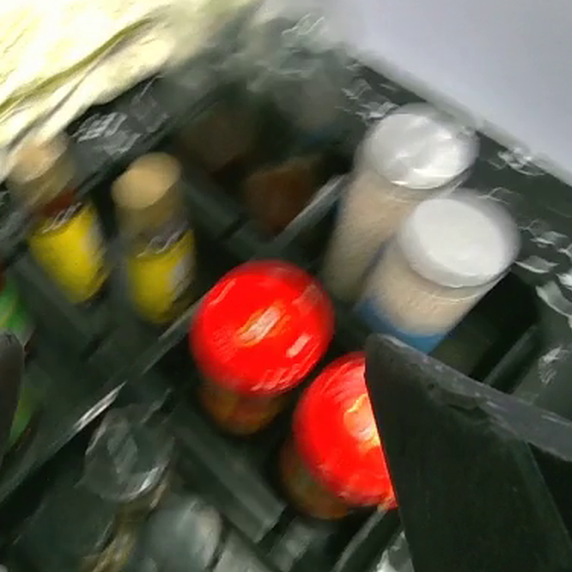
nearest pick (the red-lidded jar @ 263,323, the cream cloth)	red-lidded jar
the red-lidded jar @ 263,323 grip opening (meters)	0.063
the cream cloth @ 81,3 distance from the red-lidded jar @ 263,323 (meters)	0.447
